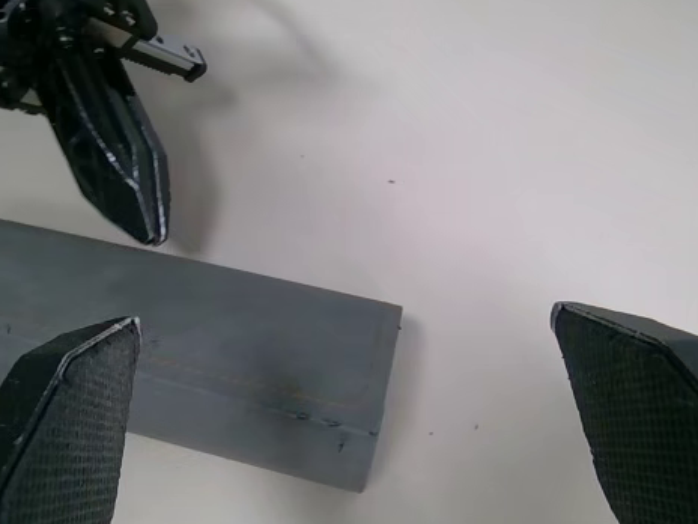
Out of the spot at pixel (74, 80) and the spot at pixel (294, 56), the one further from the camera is the spot at pixel (294, 56).
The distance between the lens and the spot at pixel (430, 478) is 18 centimetres.
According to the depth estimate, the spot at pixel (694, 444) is 7 centimetres from the camera.
